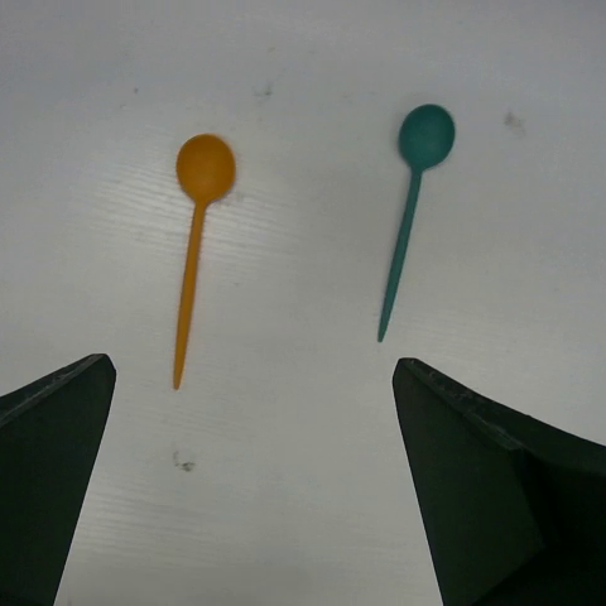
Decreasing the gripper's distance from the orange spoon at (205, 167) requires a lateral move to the left.
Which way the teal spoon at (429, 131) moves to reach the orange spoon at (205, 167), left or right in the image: left.
